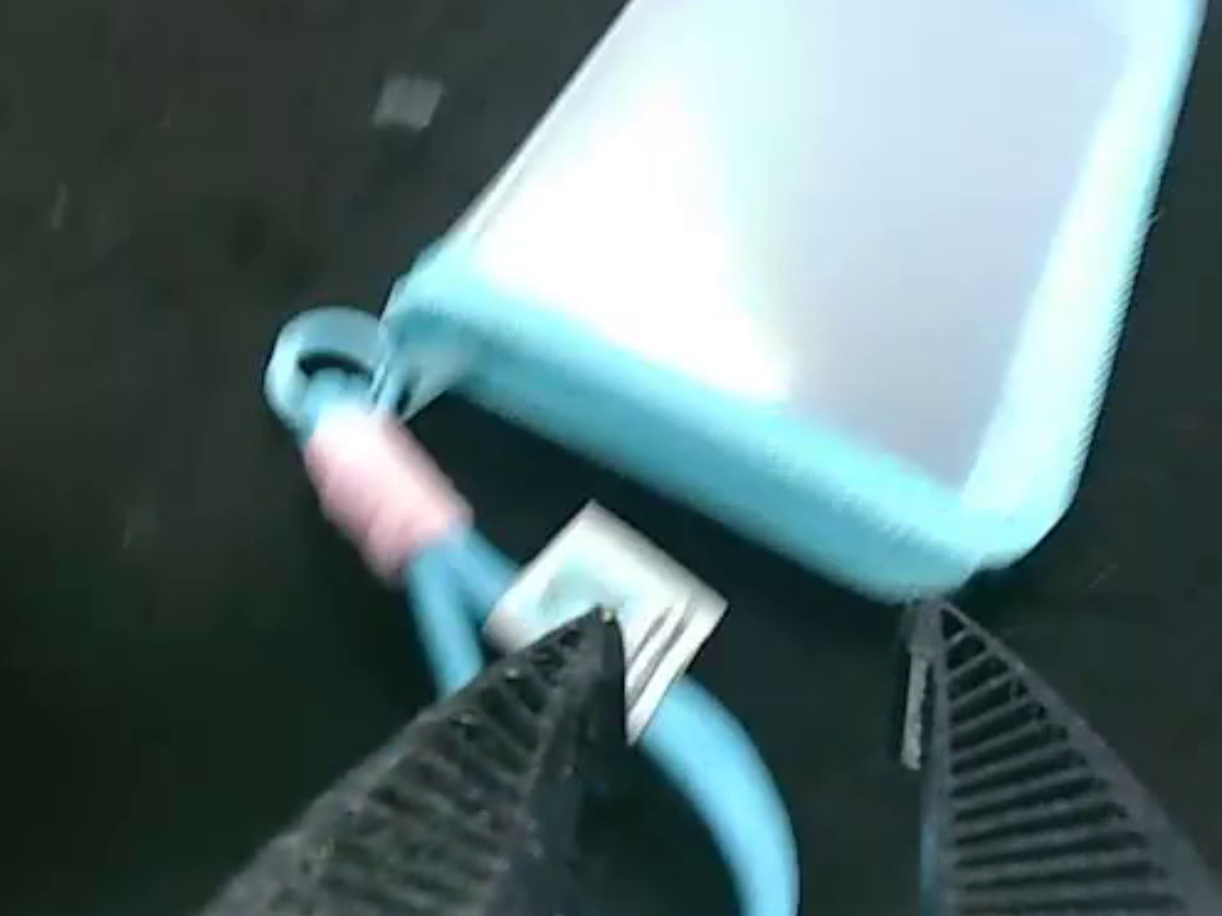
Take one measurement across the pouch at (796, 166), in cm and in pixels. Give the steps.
Physical size ~ 13.3 cm
Opposite edges: (570, 80), (1130, 294)
Size in pixels = sqrt((1130 - 570)**2 + (294 - 80)**2) = 599 px
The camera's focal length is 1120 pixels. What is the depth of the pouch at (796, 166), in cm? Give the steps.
Distance from the camera = focal length * physical size / size in pixels = 1120 * 13.3 / 599 = 24.9 cm
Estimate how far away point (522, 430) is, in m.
0.216
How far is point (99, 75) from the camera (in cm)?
22.1
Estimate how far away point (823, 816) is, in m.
0.194
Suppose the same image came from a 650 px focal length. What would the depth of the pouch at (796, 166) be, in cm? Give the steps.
Distance from the camera = focal length * physical size / size in pixels = 650 * 13.3 / 599 = 14.4 cm
